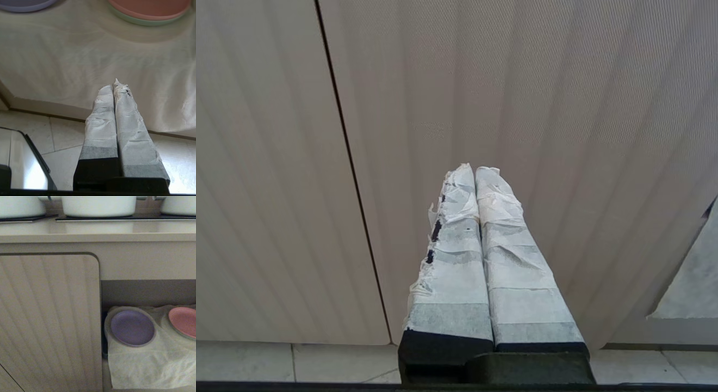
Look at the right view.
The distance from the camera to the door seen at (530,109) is 33.1 cm.
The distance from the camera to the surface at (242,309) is 59.0 cm.
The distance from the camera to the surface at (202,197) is 40.8 cm.
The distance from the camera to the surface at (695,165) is 37.7 cm.
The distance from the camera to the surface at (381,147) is 35.8 cm.
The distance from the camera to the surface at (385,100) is 32.3 cm.
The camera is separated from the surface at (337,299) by 56.3 cm.
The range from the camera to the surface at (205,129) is 34.4 cm.
